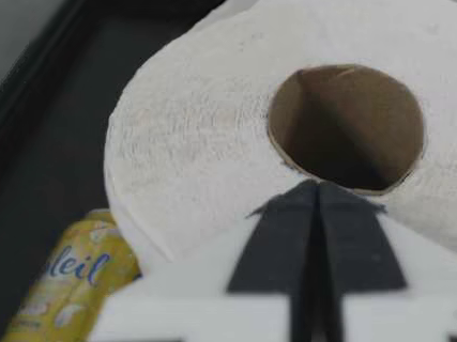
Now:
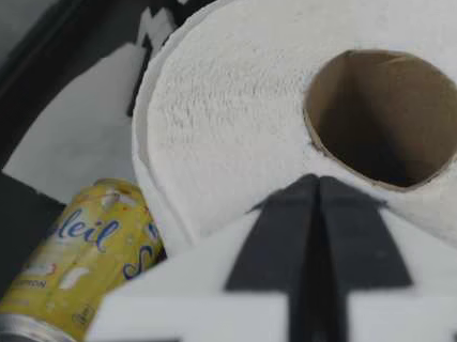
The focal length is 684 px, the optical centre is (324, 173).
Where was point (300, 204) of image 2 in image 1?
on the gripper
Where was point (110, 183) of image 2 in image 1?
[99, 216]
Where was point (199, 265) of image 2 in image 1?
on the gripper
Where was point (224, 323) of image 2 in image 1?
on the gripper
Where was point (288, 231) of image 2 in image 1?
on the gripper
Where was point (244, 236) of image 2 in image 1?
on the gripper
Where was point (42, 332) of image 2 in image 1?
out of view
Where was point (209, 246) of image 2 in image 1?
on the gripper
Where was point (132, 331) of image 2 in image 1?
on the gripper
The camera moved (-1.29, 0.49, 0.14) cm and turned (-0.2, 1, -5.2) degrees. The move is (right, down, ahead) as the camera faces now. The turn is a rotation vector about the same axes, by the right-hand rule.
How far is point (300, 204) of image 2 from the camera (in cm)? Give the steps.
Same point in image 1: it moves with the camera, so can't triangulate
Estimated depth: about 9.8 cm
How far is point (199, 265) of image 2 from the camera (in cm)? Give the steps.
Same point in image 1: it moves with the camera, so can't triangulate
Estimated depth: about 7.8 cm
